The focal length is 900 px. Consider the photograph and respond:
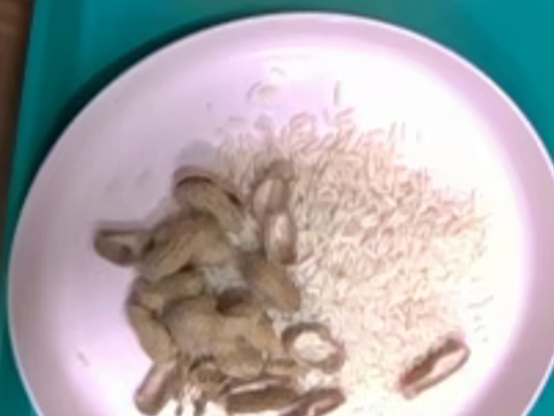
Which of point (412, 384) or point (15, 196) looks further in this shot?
point (412, 384)

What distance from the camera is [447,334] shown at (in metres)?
0.317

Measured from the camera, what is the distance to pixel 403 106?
0.291m

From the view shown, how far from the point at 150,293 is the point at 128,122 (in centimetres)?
5.7

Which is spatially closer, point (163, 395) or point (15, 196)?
point (15, 196)

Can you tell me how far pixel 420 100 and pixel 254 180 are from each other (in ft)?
0.195

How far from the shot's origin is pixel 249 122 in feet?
0.942

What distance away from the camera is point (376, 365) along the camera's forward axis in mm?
313

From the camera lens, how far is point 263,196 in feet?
0.943

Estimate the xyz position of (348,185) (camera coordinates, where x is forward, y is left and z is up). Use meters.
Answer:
(0.293, -0.023, 0.007)

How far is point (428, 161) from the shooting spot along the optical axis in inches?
11.75

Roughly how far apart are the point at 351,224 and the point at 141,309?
7.4 cm

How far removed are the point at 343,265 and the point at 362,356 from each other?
3.7 cm

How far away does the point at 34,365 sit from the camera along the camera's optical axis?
0.290 metres

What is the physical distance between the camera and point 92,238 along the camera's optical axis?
28.9 centimetres

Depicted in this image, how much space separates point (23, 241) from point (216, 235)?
6.0cm

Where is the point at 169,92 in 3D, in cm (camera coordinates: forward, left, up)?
(27.7, 3.3, 3.6)

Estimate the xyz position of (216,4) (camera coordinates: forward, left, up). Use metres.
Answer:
(0.281, 0.019, 0.064)

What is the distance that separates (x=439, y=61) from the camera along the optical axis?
11.05 inches

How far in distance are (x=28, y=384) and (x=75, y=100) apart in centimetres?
9.3
